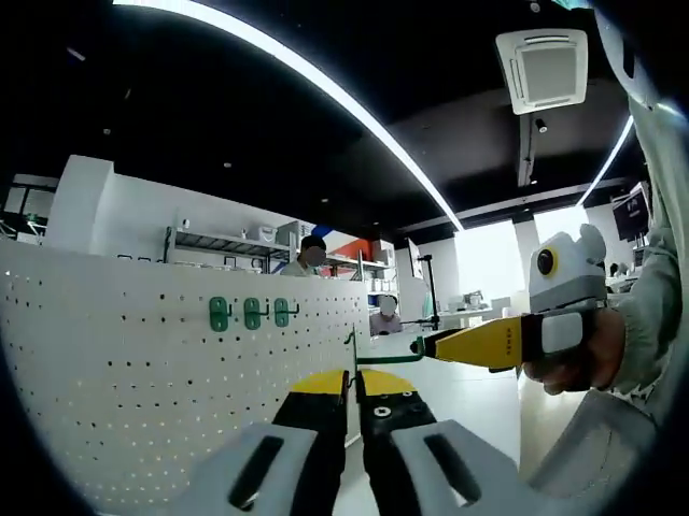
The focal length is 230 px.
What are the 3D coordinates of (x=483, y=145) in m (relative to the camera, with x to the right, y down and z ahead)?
(1.933, -1.685, 2.535)

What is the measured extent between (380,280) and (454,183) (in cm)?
241.6

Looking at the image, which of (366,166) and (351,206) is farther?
(351,206)

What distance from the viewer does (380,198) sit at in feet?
12.40

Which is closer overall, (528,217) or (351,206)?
(351,206)

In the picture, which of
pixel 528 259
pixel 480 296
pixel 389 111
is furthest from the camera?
pixel 528 259

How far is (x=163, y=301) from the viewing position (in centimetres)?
19.0

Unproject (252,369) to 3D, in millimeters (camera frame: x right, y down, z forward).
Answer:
(-132, 145, 267)

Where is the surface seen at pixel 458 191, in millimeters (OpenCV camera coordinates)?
(2084, -1362, 3867)

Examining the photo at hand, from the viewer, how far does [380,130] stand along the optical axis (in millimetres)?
1818

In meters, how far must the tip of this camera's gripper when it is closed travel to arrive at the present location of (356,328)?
0.36

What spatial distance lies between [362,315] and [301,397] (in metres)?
0.43

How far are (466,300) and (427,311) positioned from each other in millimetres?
1939

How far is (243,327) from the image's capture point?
273 millimetres

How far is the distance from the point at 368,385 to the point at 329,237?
4557mm

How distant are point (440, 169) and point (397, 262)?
117.13 inches

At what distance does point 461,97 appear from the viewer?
5.747 ft

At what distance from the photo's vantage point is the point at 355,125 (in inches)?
84.85

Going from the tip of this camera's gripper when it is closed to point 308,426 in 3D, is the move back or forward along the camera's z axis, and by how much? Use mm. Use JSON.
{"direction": "back", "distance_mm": 66}

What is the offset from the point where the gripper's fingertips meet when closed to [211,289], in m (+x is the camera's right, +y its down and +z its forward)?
(-0.168, -0.017, 0.121)

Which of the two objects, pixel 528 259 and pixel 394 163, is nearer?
pixel 394 163

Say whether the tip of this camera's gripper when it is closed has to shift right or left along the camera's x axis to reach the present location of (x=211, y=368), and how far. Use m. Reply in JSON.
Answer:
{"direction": "left", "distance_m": 0.167}

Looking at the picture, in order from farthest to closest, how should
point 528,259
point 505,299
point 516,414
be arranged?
point 528,259 → point 505,299 → point 516,414

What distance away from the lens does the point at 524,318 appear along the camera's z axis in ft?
0.25

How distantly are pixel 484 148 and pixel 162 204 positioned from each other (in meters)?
4.35

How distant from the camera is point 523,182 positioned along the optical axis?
3.25 metres

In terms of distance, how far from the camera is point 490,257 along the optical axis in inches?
188.11
